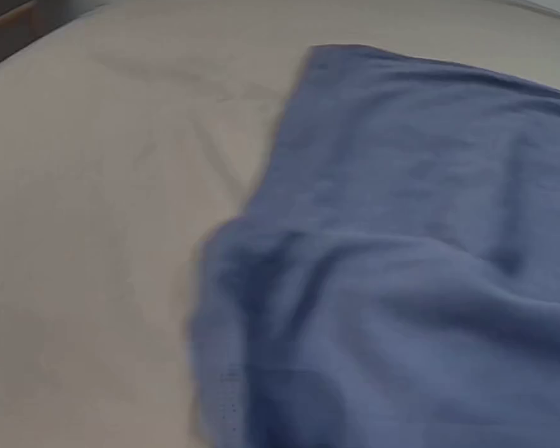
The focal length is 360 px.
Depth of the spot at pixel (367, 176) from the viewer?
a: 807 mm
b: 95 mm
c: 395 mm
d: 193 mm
d
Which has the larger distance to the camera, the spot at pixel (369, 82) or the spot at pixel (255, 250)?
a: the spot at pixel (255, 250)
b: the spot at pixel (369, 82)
b
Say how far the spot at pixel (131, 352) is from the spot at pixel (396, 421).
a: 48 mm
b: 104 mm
b
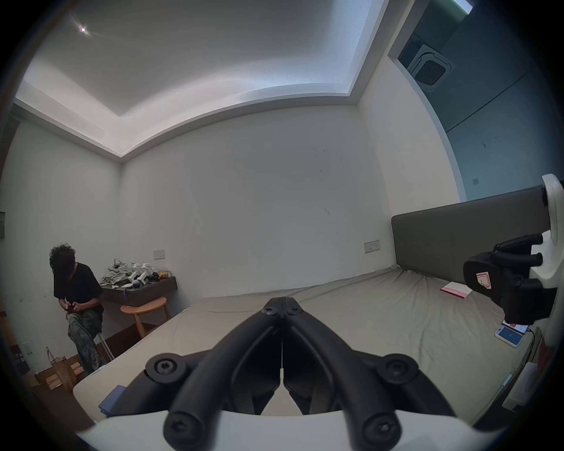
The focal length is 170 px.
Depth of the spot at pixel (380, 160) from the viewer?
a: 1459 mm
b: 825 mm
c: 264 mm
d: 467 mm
a
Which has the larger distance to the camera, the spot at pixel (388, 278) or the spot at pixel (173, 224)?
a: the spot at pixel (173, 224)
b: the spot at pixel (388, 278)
a
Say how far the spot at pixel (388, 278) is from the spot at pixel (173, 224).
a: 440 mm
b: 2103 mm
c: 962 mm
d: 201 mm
b
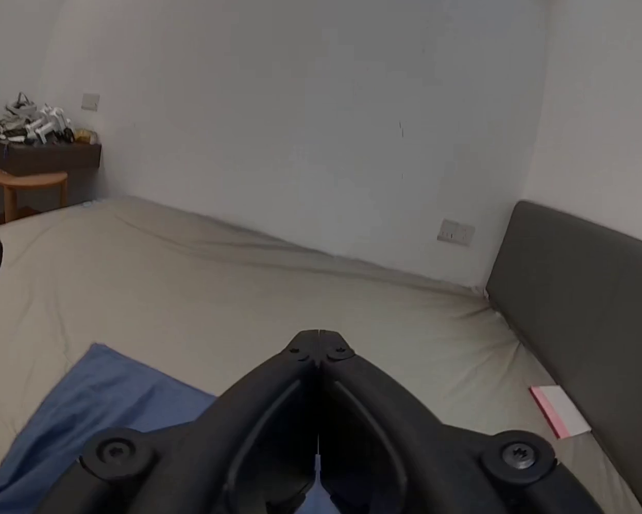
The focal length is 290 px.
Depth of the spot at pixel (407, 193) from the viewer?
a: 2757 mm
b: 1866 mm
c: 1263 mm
c
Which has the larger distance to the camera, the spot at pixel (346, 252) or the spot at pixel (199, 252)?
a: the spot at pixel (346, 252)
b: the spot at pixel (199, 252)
a
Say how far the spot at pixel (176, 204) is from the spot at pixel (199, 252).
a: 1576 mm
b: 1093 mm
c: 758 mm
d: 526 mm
d
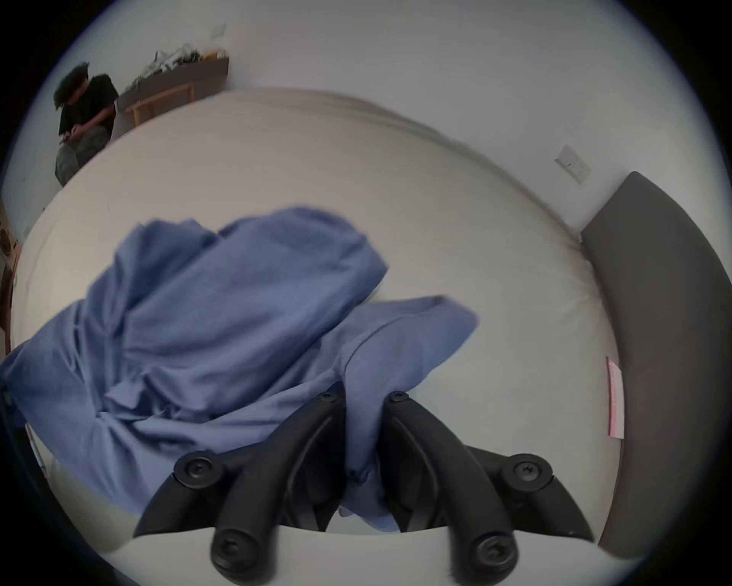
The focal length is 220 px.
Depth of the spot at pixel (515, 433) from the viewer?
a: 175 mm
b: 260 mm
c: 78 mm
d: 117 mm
a
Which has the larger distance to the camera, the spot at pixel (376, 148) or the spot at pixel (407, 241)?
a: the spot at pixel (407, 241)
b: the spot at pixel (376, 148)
b
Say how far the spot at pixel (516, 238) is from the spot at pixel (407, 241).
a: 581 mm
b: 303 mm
b
